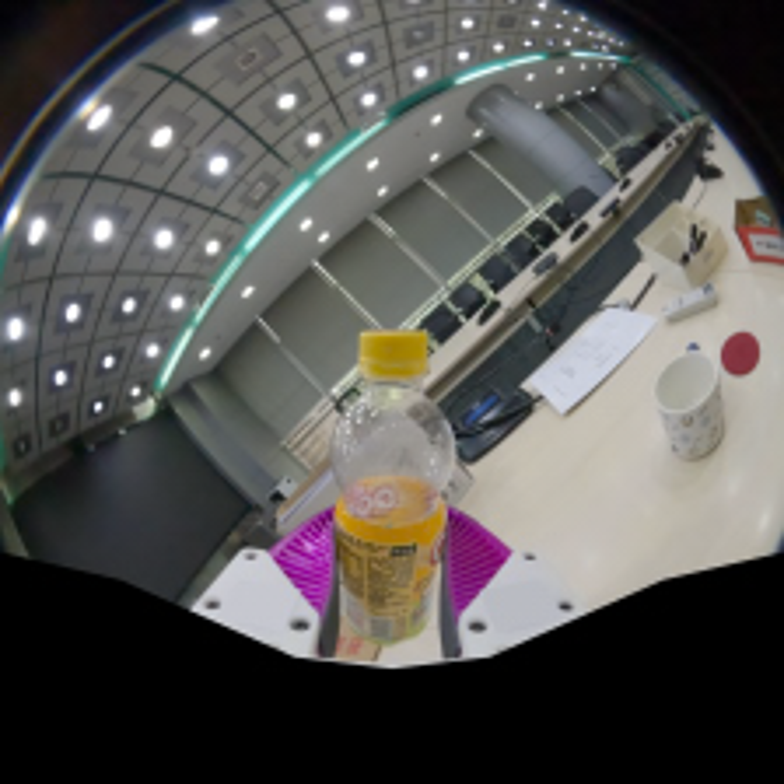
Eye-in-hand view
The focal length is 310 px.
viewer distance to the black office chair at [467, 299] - 4797 millimetres
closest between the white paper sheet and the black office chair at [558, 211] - the white paper sheet
